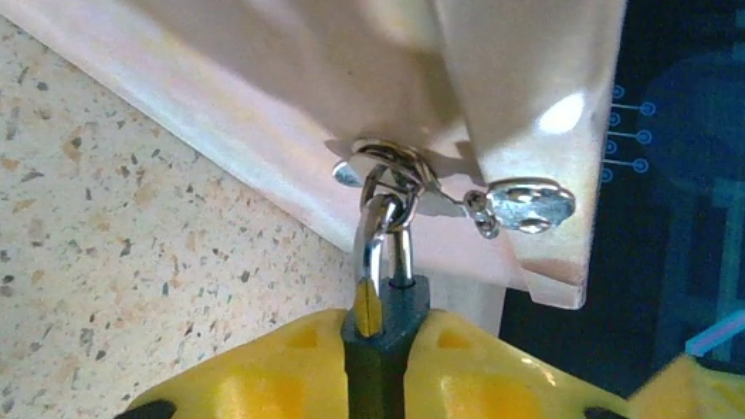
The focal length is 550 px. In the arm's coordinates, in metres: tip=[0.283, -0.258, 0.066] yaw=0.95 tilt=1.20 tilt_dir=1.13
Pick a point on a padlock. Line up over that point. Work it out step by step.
Padlock: at (383, 362)
Spot straight below the gripper: (127, 277)
Error right in the image ≈ -0.014 m, after correcting for the viewing angle (in raw pixels, the point is right of the landing spot)
Error up in the image ≈ 0.010 m, after correcting for the viewing angle (in raw pixels, the point is below the landing spot)
Image right, in the arm's axes = (cos(yaw), sin(yaw)) = (cos(0.95), sin(0.95)) = (0.582, 0.813)
Image up, in the arm's axes = (-sin(yaw), cos(yaw)) = (-0.813, 0.582)
Move = error right × image right + error up × image up = -0.014 × (0.582, 0.813) + 0.010 × (-0.813, 0.582) = (-0.016, -0.006) m
Target = tip + move = (0.283, -0.258) + (-0.016, -0.006) = (0.267, -0.264) m
Distance to move = √((-0.016)² + (-0.006)²) = 0.017 m
Lined up before the move (within 0.02 m)? 0.017 < 0.02, so yes
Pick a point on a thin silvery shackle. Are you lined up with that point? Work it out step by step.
Thin silvery shackle: at (379, 245)
Spot straight below the gripper: (127, 277)
Error right in the image ≈ -0.004 m
Error up in the image ≈ 0.022 m
Image right, in the arm's axes = (cos(yaw), sin(yaw)) = (cos(0.95), sin(0.95)) = (0.582, 0.813)
Image up, in the arm's axes = (-sin(yaw), cos(yaw)) = (-0.813, 0.582)
Move = error right × image right + error up × image up = -0.004 × (0.582, 0.813) + 0.022 × (-0.813, 0.582) = (-0.020, 0.010) m
Target = tip + move = (0.283, -0.258) + (-0.020, 0.010) = (0.263, -0.248) m
Distance to move = √((-0.020)² + 0.010²) = 0.022 m
Lined up (within 0.02 m)? 0.022 ≥ 0.02, so no
